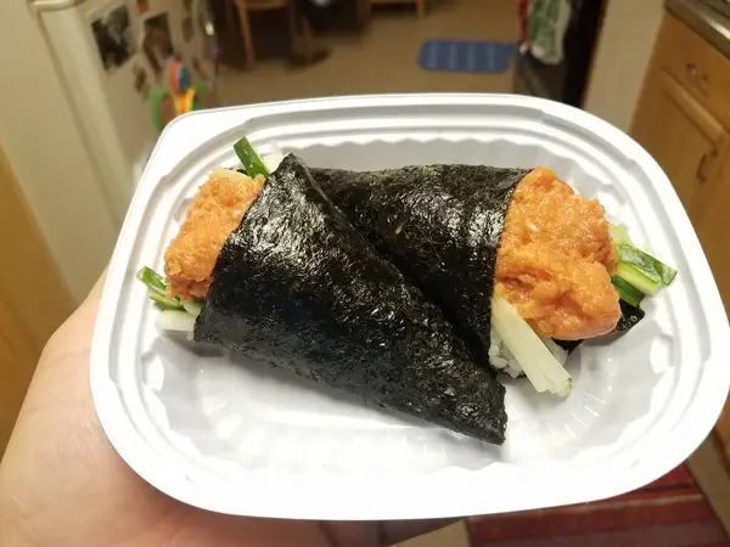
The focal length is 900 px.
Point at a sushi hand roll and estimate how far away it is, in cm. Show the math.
Position in the image: (324, 302)
Edge pixels: (190, 209), (504, 426)
Size in the image = √((504 - 190)² + (426 - 209)²) = 382 px
True size ≈ 11.7 cm
Depth = focal length · true size / size in the image = 900 · 11.7 / 382 = 27.6 cm
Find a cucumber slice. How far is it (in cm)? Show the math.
Position in the image: (645, 265)
Edge pixels: (617, 248), (673, 280)
Size in the image = √((673 - 617)² + (280 - 248)²) = 64 px
True size ≈ 2.0 cm
Depth = focal length · true size / size in the image = 900 · 2.0 / 64 = 28.1 cm
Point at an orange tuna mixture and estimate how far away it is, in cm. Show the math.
Position in the image: (557, 260)
Edge pixels: (533, 170), (579, 338)
Size in the image = √((579 - 533)² + (338 - 170)²) = 174 px
True size ≈ 5.2 cm
Depth = focal length · true size / size in the image = 900 · 5.2 / 174 = 26.9 cm
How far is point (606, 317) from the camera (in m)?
0.262
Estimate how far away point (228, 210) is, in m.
0.285
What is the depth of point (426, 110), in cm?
32.9
